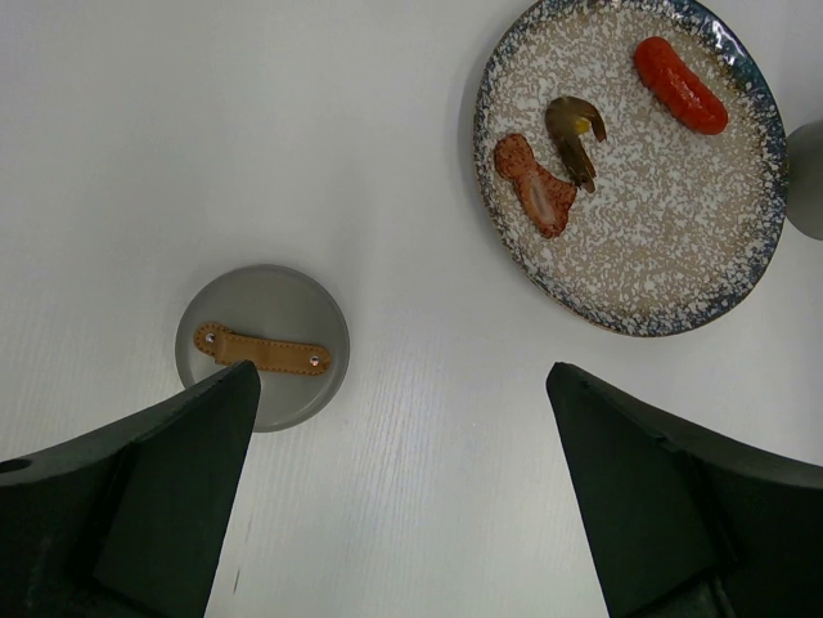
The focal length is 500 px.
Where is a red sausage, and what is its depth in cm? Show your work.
Pixel: (678, 84)
Opposite edges: (639, 45), (719, 133)
Span in pixels = √((719 − 639)² + (133 − 45)²) = 119 px
Real span ≈ 9.3 cm
Depth = focal length × real span / span in pixels = 500 × 9.3 / 119 = 39.1 cm
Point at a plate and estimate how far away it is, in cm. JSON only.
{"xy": [670, 232], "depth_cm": 39.6}
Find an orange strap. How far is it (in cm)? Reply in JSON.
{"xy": [273, 354], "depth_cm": 30.5}
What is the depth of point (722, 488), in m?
0.070
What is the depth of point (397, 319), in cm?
35.2
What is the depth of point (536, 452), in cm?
37.0
